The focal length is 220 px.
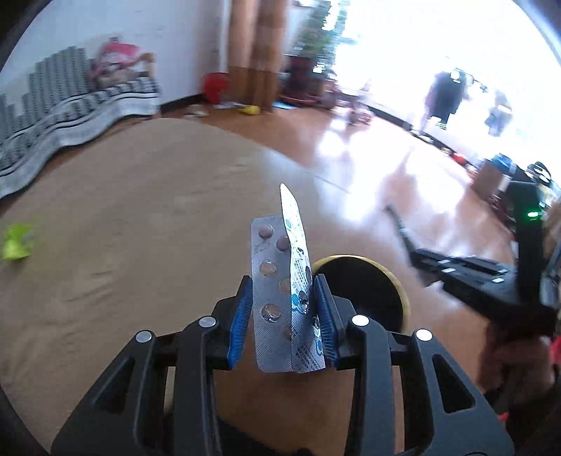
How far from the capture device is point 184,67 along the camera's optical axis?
1503mm

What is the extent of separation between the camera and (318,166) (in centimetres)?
122.0

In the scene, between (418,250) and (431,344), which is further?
(418,250)

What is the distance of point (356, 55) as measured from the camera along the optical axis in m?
2.092

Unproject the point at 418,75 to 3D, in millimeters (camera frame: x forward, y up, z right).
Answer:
(1844, 1976, 1794)

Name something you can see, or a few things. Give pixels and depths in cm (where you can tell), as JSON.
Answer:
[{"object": "wooden table", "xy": [140, 218], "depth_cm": 21.9}, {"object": "green snack bag", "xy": [16, 242]}, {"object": "folded silver pill blister pack", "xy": [277, 281], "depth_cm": 11.5}]

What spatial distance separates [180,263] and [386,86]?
10.528 ft

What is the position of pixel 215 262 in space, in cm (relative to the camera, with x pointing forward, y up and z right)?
(19.7, -3.4, -6.2)

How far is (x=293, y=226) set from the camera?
0.408ft

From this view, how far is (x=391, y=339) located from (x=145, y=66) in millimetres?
1524

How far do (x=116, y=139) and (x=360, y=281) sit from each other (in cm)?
68.5

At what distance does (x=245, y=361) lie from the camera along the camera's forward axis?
0.470ft

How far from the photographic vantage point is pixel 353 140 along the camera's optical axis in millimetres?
1652

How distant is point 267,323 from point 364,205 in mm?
1003

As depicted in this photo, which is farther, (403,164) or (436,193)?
(403,164)

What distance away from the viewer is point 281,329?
0.103 m

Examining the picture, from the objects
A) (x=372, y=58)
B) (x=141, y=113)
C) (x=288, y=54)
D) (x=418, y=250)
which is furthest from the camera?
(x=372, y=58)

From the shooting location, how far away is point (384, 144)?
5.819 ft
